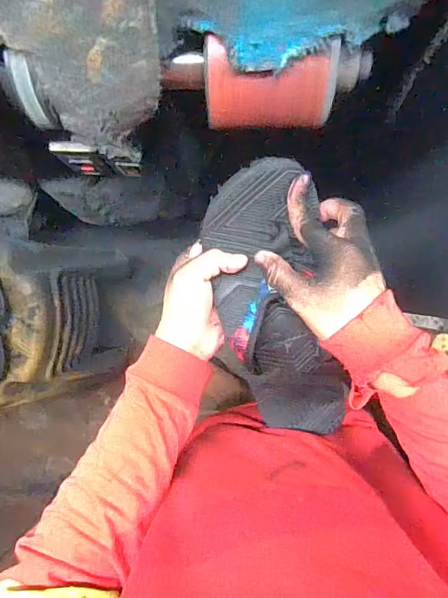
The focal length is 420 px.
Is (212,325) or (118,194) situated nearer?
(212,325)

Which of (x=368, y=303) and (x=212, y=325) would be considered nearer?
(x=368, y=303)

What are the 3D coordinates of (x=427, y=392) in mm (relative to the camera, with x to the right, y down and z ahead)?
(148, 68, 305)

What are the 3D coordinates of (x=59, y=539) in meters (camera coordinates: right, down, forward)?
(-0.127, 0.185, 0.322)

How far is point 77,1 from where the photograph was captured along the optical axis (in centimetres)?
28.3

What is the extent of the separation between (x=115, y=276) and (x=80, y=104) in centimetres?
55.9

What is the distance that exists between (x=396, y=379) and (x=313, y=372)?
112mm

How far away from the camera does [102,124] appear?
1.175 ft

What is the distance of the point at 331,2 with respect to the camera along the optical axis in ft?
0.923

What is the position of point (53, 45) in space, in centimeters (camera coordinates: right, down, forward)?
(-12.8, -19.1, 31.4)

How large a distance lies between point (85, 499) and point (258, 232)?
26.4 centimetres

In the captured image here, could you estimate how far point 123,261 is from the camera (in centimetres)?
88.5

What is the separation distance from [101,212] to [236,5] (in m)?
0.613

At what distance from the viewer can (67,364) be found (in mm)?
847

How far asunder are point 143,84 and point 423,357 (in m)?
0.303

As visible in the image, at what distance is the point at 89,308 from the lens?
86.5 centimetres

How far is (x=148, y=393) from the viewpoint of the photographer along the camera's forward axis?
36.4cm

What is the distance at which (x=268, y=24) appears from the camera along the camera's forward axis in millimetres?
289

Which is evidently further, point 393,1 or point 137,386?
point 137,386

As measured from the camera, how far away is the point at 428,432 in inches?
12.13

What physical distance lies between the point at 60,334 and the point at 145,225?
0.921 feet

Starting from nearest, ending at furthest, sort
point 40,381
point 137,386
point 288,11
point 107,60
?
point 288,11 → point 107,60 → point 137,386 → point 40,381

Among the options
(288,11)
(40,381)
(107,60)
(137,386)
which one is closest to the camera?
(288,11)
